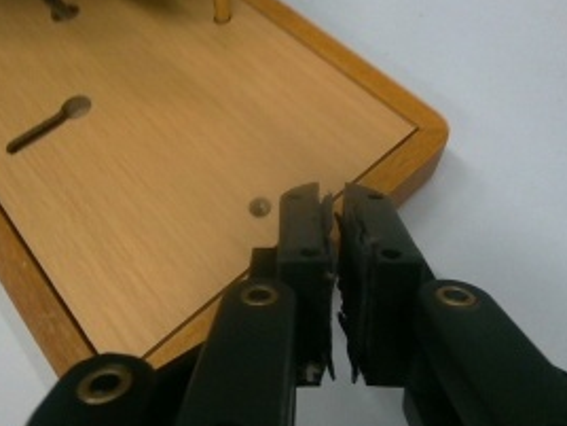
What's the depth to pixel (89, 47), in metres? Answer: 0.15 metres
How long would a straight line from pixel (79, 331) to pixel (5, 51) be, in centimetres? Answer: 11 centimetres
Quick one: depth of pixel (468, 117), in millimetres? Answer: 159 millimetres
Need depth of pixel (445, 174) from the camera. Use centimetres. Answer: 15 centimetres
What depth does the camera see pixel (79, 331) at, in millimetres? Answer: 108 millimetres
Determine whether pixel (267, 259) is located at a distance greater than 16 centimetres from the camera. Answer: no
